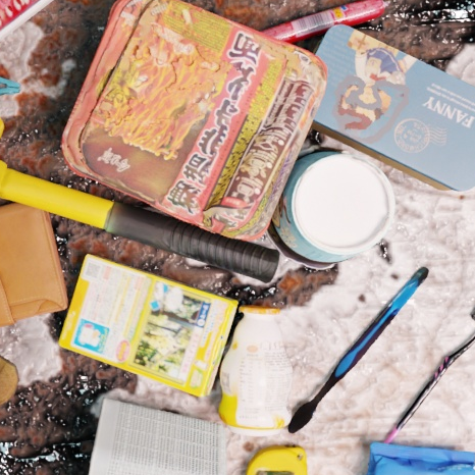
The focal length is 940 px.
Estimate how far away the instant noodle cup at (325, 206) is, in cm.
77.5
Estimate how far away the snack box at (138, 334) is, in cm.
81.8
